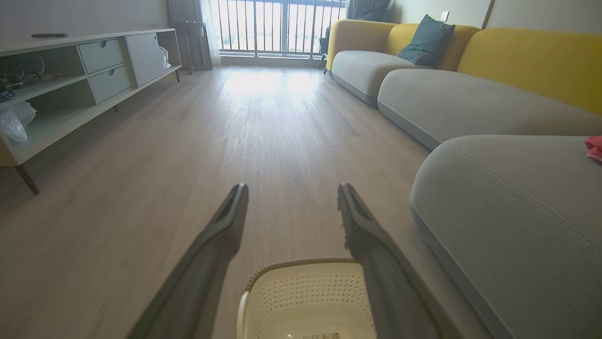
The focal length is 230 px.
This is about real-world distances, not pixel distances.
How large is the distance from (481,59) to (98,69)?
7.172 feet

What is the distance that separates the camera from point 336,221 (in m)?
0.777

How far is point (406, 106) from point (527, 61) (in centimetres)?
64.0

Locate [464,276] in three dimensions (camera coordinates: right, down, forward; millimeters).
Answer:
(377, 261, 511)

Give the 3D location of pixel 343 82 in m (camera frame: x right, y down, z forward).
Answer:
(0.423, -0.783, 2.238)

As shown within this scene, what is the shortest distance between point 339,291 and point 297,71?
9.101ft

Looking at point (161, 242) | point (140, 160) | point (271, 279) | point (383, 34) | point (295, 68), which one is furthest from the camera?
point (295, 68)

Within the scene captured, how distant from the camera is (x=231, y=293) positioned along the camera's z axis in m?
0.555

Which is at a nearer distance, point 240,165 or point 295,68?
point 240,165

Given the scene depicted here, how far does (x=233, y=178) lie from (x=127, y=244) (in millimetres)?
419

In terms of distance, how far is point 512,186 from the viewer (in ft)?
1.425

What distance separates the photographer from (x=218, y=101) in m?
1.783

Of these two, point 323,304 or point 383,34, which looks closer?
point 323,304

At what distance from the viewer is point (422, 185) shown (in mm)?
659

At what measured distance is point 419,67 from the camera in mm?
1615

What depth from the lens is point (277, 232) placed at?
2.386 ft

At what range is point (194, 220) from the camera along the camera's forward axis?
75.6cm
